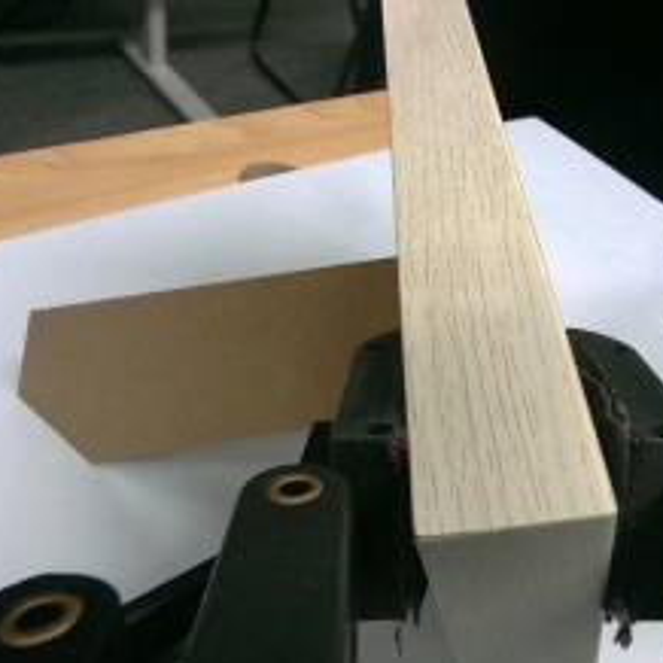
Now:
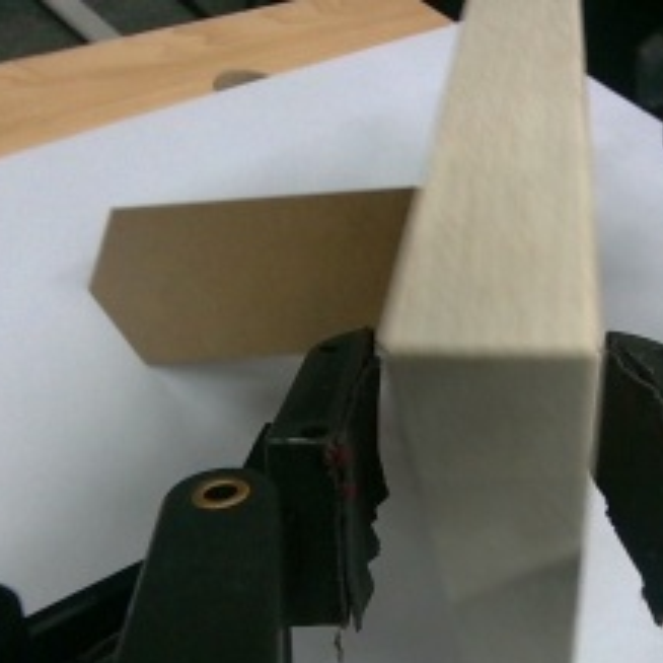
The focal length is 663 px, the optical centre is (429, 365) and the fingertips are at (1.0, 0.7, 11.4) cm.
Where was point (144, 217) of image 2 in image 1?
[66, 316]
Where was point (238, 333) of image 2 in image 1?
[186, 425]
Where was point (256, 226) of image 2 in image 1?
[191, 317]
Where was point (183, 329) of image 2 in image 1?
[126, 426]
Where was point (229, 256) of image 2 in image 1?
[165, 349]
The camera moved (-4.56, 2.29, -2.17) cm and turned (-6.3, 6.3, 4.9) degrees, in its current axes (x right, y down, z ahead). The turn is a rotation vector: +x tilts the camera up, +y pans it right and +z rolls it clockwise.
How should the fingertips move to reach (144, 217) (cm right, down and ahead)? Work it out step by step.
In image 1: (66, 316)
Lens distortion: small
Corrected for the turn = (66, 316) rotated by (6.3, -6.3, -4.9) degrees = (-47, 273)
Shift in x = -47 − 144 = -191 px
Pixels from centre = -47 − 429 = -476 px
Depth = (focal length × move right − pixels from centre × move ahead) / shift = (663 × (-4.56) − (-476) × (-2.17)) / (-191) = (-3023.28 − 1032.92) / (-191) = -4056.2 / (-191) = 21.2 cm
Right of the camera = (x − centre x) × depth / focal length = (144 − 429) × 21.2 / 663 = -9.1 cm
Down from the camera = (y − centre y) × depth / focal length = (217 − 365) × 21.2 / 663 = -4.7 cm
From the fingertips = (right, down, depth) − fingertips = (-9.1, -4.7, 21.2) − (1.0, 0.7, 11.4) = (-10.1, -5.4, 9.8) cm
Between the fingers? no
